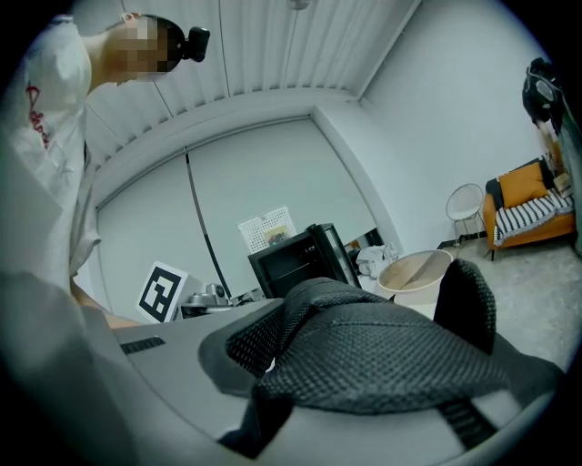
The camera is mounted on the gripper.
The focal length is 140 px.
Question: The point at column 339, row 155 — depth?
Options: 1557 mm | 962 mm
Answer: 1557 mm

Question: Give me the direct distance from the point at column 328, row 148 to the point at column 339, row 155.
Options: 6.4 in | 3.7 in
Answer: 6.4 in

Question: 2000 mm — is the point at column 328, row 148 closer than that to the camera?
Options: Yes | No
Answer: Yes

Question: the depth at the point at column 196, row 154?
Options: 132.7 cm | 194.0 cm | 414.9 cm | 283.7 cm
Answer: 132.7 cm

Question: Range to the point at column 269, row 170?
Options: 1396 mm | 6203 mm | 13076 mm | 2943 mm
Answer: 1396 mm

